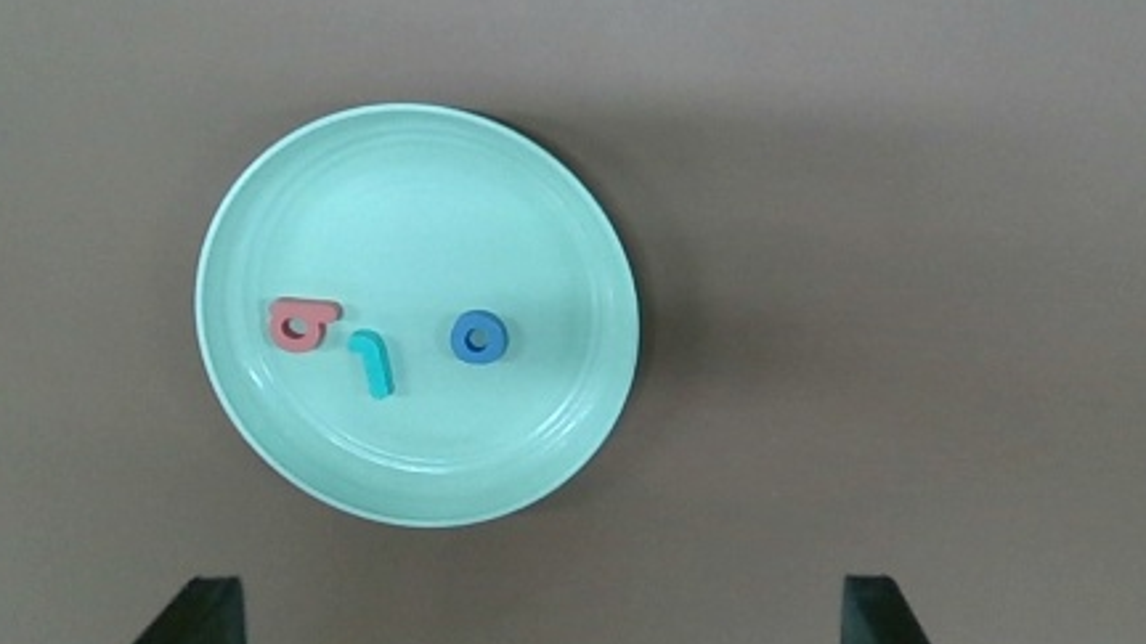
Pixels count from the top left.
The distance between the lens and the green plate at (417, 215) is 467 mm.
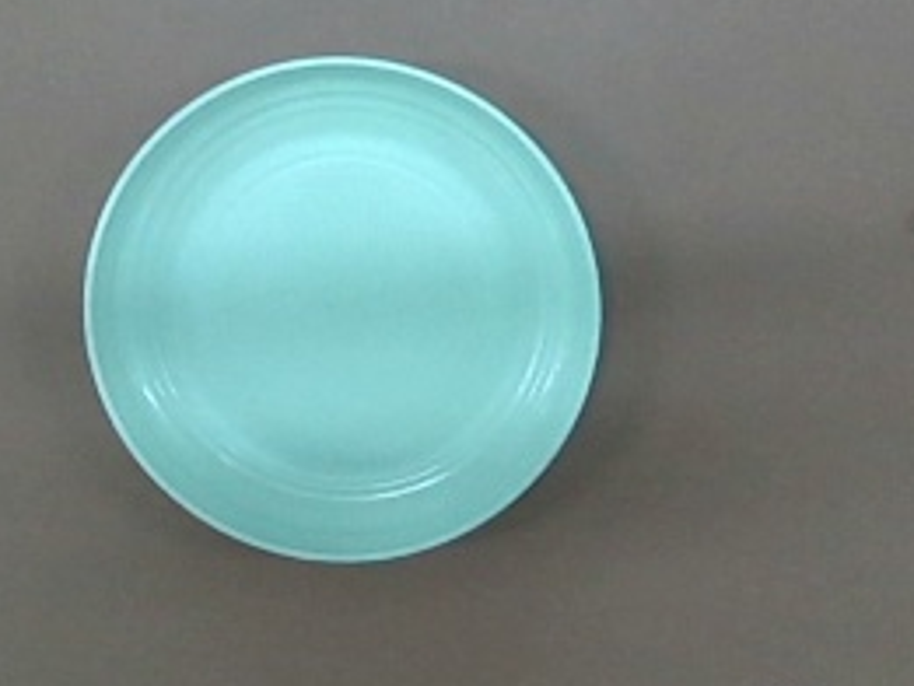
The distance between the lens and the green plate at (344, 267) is 541 mm.
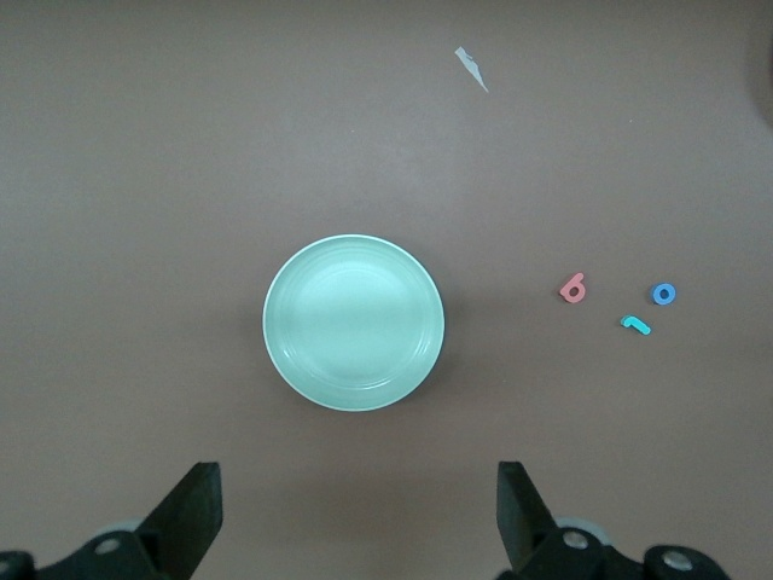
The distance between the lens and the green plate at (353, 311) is 533 mm.
